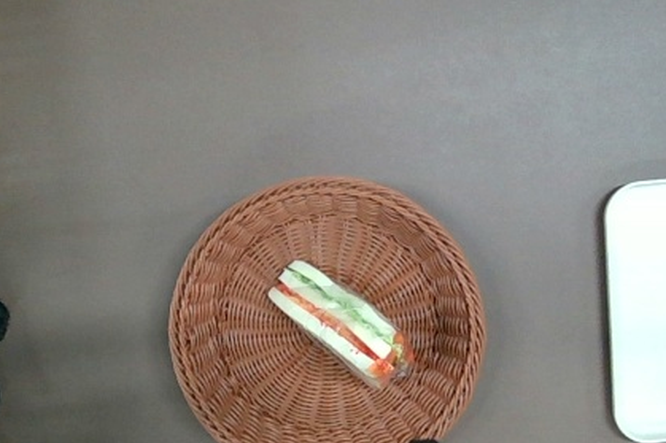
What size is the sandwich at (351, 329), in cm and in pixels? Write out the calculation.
Physical span ~ 14.5 cm
Edge pixels: (283, 270), (403, 374)
Span in pixels = sqrt((403 - 283)**2 + (374 - 270)**2) = 159 px
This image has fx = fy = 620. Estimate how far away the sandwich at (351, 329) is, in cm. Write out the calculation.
Depth = focal length * physical span / span in pixels = 620 * 14.5 / 159 = 56.5 cm
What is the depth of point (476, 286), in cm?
56.6
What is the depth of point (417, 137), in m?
0.605
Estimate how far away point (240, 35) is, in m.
0.601
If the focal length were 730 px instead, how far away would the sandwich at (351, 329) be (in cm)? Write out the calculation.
Depth = focal length * physical span / span in pixels = 730 * 14.5 / 159 = 66.6 cm
